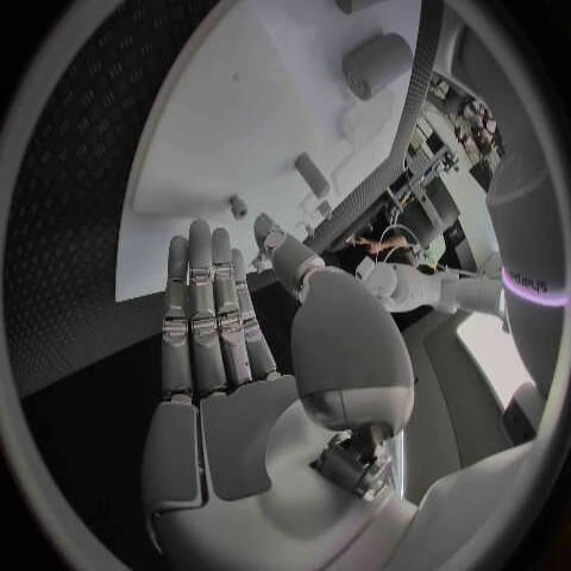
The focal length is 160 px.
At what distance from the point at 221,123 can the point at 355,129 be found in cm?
16.7

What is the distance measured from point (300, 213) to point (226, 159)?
18.3 cm

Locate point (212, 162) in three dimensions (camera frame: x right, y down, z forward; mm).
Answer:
(-51, -73, 100)

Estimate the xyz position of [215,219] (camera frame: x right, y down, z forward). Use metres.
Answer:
(-0.066, -0.053, 0.151)

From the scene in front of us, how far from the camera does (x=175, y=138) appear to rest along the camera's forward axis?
6.8cm

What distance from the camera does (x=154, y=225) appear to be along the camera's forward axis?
10.2cm

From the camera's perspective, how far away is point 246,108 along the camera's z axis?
0.268 ft

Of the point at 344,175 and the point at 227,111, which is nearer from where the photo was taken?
the point at 227,111

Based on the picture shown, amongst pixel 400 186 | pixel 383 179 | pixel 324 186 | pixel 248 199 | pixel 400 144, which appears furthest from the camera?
pixel 400 186

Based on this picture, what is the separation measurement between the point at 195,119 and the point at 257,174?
0.256 ft

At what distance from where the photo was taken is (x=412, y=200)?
0.943 metres

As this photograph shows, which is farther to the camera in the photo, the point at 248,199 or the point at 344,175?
the point at 344,175

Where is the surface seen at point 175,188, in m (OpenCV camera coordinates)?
(-0.077, -0.056, 0.095)

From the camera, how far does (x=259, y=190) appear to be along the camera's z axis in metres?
0.163

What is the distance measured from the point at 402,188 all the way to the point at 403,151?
33.03 inches

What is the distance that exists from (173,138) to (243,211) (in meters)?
0.079

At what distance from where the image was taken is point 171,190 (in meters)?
0.094

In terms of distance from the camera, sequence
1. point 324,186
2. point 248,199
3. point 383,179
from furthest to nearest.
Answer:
point 383,179 > point 248,199 > point 324,186

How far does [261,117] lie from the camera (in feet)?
0.305

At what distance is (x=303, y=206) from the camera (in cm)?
25.6

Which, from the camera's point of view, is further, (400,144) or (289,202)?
(400,144)

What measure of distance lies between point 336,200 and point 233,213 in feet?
0.864

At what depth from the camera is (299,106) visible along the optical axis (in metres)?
0.101
